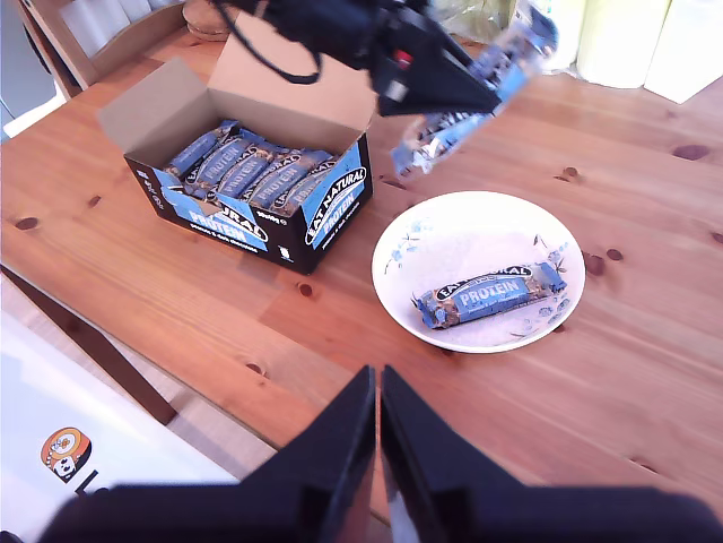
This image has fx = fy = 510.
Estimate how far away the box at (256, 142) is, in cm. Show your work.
True size ≈ 29.6 cm
Opposite edges: (124, 93), (372, 186)
Size in pixels = sqrt((372 - 124)^2 + (186 - 93)^2) = 265 px
Depth = focal length * true size / size in pixels = 510 * 29.6 / 265 = 57.0 cm
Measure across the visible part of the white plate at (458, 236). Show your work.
True size ≈ 19.2 cm
Opposite edges: (372, 272), (584, 272)
Size in pixels = 584 - 372 = 212 px
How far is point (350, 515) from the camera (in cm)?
9.0
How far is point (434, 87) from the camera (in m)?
0.314
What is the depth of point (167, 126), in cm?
60.1
